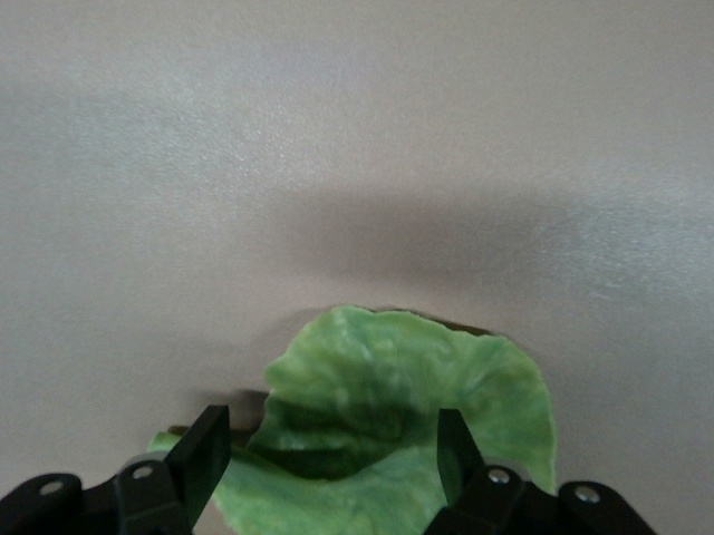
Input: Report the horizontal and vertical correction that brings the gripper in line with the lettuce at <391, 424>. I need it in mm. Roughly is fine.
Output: Right: 21 mm, up: 8 mm.
